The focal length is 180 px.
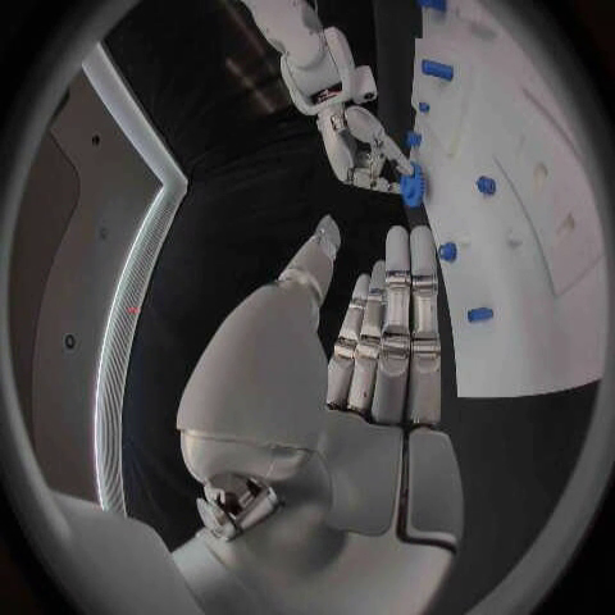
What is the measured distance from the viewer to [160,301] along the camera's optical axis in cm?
80.9

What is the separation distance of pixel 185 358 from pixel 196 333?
108 millimetres

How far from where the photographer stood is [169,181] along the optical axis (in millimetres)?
1070

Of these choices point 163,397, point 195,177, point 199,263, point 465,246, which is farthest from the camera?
point 195,177

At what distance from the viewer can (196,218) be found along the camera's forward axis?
1030 millimetres

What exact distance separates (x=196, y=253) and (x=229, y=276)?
34.3cm

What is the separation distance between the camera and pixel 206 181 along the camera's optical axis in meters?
1.229

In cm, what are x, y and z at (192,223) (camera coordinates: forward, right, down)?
(101.5, -82.9, -46.6)

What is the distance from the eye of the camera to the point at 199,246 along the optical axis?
2.953ft

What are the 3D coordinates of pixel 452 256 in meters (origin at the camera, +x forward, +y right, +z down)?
(0.184, 0.189, -0.053)

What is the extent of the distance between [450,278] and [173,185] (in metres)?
1.849

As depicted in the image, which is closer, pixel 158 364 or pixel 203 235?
pixel 158 364

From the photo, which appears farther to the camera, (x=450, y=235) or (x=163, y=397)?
(x=163, y=397)

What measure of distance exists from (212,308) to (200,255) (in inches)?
13.06

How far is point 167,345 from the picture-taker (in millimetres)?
698

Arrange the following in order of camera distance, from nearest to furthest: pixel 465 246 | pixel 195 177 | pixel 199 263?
pixel 465 246, pixel 199 263, pixel 195 177

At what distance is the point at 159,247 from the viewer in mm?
946

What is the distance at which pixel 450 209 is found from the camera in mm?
186

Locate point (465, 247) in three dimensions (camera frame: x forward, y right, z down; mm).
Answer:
(162, 192, -58)

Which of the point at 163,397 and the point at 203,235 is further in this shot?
the point at 203,235

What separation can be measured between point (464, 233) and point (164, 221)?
1.636 metres

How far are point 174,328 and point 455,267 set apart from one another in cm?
104.2

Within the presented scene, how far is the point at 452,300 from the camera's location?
0.193 meters
